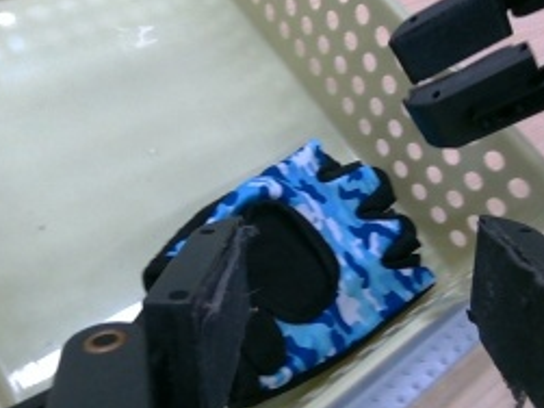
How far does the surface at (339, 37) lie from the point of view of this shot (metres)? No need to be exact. 0.23 m
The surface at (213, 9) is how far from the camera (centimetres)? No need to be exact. 30 cm
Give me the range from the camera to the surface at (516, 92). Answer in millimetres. 132 mm
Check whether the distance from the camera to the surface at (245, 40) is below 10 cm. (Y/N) N
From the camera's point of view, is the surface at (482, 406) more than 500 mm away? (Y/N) N
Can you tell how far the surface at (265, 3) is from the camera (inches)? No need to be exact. 11 in
